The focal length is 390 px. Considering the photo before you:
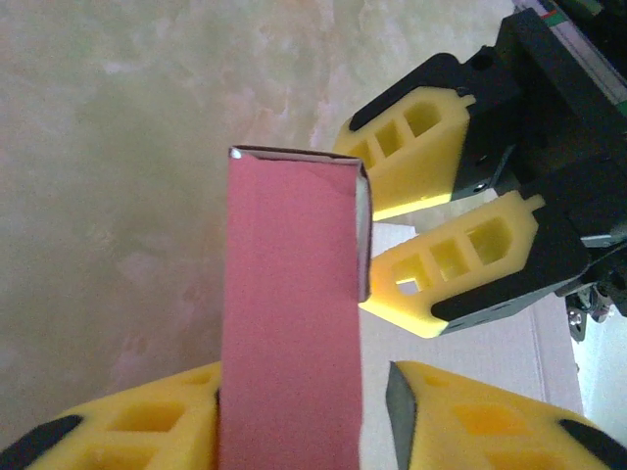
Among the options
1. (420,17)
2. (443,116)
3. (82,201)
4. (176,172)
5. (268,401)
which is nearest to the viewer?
(268,401)

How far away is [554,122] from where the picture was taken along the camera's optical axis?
4.26 inches

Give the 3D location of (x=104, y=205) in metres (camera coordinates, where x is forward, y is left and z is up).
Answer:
(0.155, 0.085, 0.012)

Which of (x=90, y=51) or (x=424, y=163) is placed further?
(x=90, y=51)

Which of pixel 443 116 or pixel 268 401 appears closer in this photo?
pixel 268 401

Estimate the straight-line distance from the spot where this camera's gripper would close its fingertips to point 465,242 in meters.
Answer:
0.05

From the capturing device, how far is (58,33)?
0.15 meters

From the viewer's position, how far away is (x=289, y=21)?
235 millimetres

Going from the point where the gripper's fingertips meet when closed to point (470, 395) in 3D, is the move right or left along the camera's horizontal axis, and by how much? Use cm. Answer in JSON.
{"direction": "right", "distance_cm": 2.8}

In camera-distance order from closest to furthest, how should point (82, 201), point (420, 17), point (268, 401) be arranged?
point (268, 401) < point (82, 201) < point (420, 17)

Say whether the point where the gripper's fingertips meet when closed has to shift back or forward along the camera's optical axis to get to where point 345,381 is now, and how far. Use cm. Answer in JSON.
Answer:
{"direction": "back", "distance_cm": 2.8}

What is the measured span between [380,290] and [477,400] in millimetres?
48

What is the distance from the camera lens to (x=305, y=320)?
0.221 ft

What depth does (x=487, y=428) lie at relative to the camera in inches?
2.73

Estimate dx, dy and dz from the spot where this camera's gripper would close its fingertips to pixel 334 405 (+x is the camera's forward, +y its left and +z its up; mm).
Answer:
(-29, -3, 0)

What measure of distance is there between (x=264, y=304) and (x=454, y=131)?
0.08 meters

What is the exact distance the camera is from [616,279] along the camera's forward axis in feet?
0.37

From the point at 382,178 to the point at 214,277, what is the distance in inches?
3.75

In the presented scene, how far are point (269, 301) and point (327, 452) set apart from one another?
28mm

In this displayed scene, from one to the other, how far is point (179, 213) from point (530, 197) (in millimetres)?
139

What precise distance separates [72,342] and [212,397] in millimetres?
101

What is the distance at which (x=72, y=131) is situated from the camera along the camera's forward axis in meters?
0.15

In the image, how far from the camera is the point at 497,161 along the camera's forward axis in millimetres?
141

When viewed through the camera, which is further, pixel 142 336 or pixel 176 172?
pixel 176 172

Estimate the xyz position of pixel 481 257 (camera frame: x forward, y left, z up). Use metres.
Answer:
(0.107, -0.047, -0.006)

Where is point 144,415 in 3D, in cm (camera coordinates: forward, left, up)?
(6.9, 3.1, -3.3)

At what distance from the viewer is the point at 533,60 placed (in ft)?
0.35
